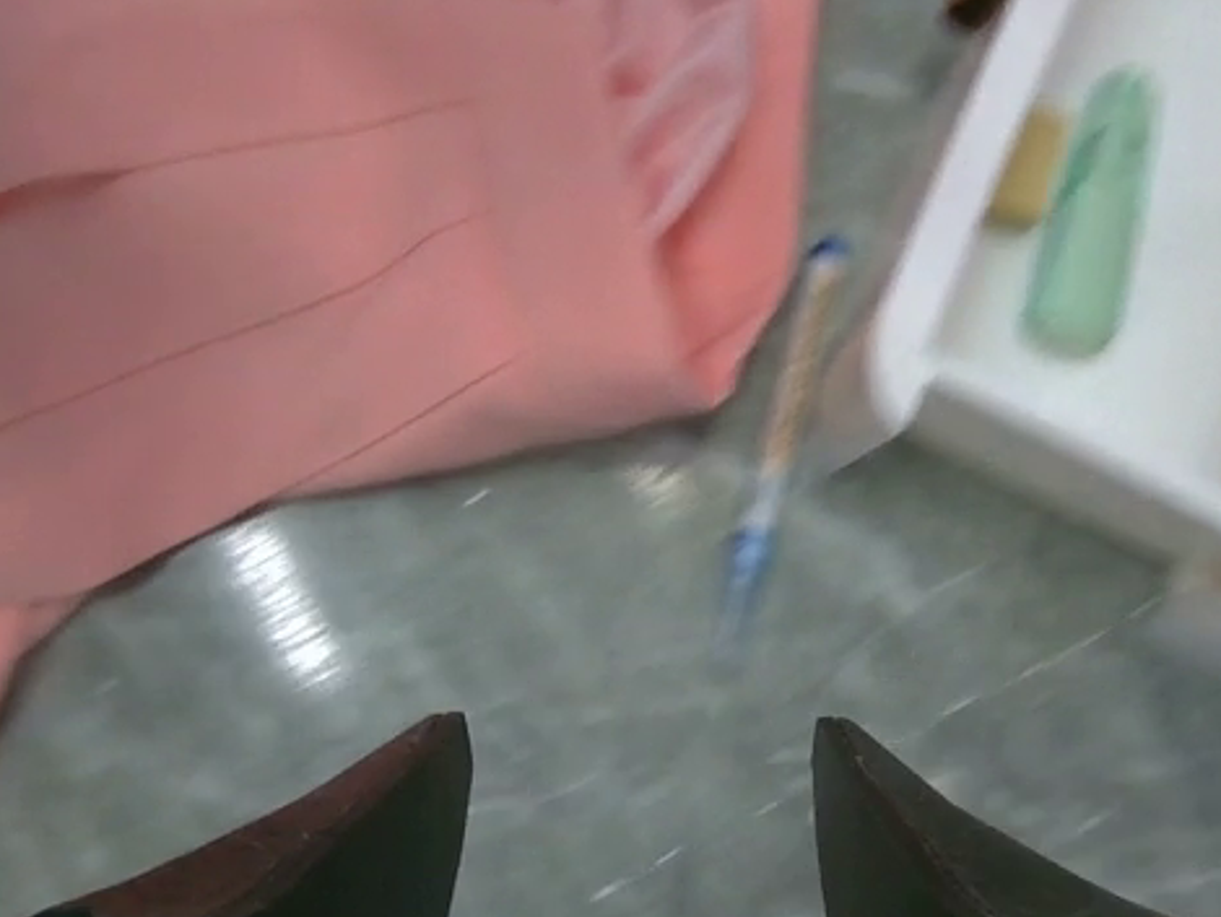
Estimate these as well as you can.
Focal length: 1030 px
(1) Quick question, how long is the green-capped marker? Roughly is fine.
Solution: About 96 millimeters
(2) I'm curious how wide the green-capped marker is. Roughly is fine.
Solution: About 28 millimeters
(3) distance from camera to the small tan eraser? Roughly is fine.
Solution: About 308 millimeters
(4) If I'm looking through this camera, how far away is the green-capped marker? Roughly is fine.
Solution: About 318 millimeters
